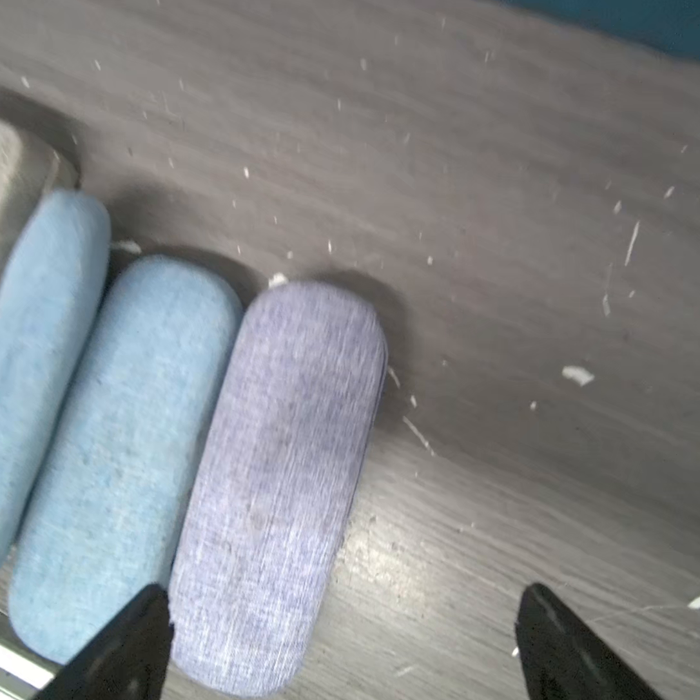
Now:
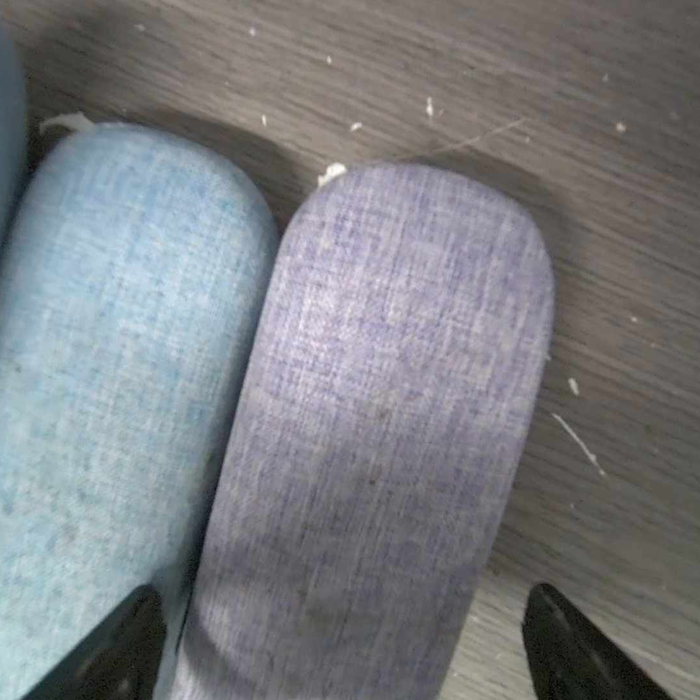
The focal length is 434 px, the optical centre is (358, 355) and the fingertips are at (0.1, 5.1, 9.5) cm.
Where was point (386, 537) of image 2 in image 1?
[294, 475]
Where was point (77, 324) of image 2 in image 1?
[133, 359]
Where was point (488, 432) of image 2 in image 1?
[348, 417]
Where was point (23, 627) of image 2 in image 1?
[86, 532]
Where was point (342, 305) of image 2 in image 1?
[272, 350]
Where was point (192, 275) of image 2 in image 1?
[195, 334]
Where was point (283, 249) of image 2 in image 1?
[244, 321]
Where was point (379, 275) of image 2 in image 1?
[290, 336]
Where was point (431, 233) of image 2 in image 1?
[317, 316]
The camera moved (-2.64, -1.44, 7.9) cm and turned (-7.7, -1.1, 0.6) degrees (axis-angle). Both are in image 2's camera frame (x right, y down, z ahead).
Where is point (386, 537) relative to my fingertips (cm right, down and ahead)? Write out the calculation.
Match in image 1: (294, 475)
Lens distortion: small
Corrected for the turn = (294, 475) rotated by (7.7, 1.1, -0.6) degrees = (305, 414)
Shift in y = 414 - 537 = -123 px
Pixels from centre = 414 - 355 = 59 px
Depth = (focal length × move down - pixels from centre × move ahead) / shift = (434 × (-1.44) - 59 × 7.9) / (-123) = (-624.96 - 466.1) / (-123) = -1091.06 / (-123) = 8.9 cm
Right of the camera ≈ 0.6 cm
Down from the camera ≈ 3.5 cm
Offset = (right, down, depth) - fingertips = (0.6, 3.5, 8.9) - (0.1, 5.1, 9.5) = (0.5, -1.6, -0.6) cm
Between the fingers? maybe
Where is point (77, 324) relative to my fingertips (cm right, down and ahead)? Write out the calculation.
Match in image 1: (133, 359)
Lens distortion: small
Corrected for the turn = (133, 359) rotated by (7.7, 1.1, -0.6) degrees = (142, 303)
Shift in x = 142 - 77 = 65 px
Pixels from centre = 142 - 358 = -216 px
Depth = (focal length × move right - pixels from centre × move ahead) / shift = (434 × (-2.64) - (-216) × 7.9) / 65 = (-1145.76 - (-1706.4)) / 65 = 560.64 / 65 = 8.6 cm
Right of the camera = (x - centre x) × depth / focal length = (77 - 358) × 8.6 / 434 = -5.6 cm
Down from the camera = (y - centre y) × depth / focal length = (324 - 355) × 8.6 / 434 = -0.6 cm
Offset = (right, down, depth) - fingertips = (-5.6, -0.6, 8.6) - (0.1, 5.1, 9.5) = (-5.7, -5.7, -0.9) cm
Between the fingers? no
